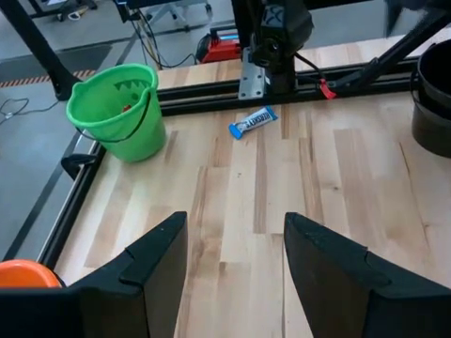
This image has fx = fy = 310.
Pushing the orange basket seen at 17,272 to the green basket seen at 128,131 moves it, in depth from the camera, farther
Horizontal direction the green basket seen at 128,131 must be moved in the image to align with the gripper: right.
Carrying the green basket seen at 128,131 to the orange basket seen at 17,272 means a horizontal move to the left in the frame.
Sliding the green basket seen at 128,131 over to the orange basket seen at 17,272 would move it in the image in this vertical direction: down.
